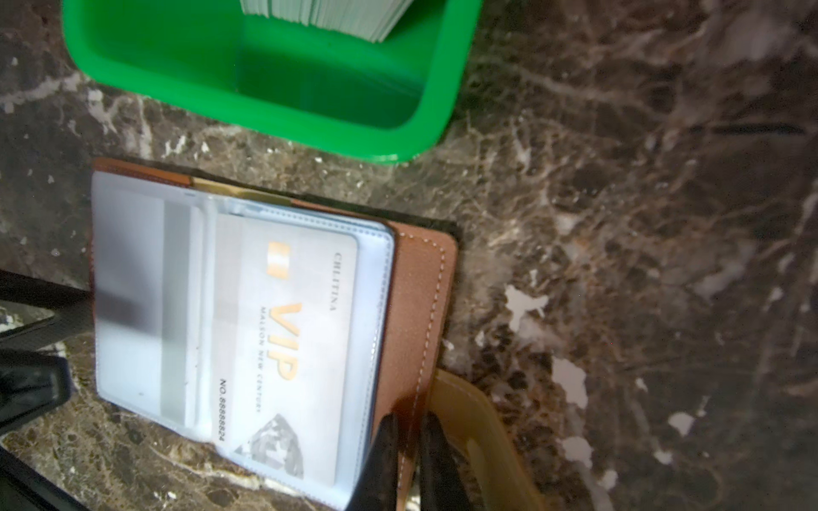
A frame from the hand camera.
Prompt: Relative to the green tray at <356, 98>, is the gripper on the right or the left in this photo?
Response: right

Prompt: are your jaws left of the pale VIP card? Return a boolean.
Response: False

Prompt: Approaching the green tray at <356, 98>: gripper up or down in frame?
Response: up

Prompt: Image-space vertical direction needed to move the pale VIP card onto the green tray at <356, 98>: up or down?
Response: up

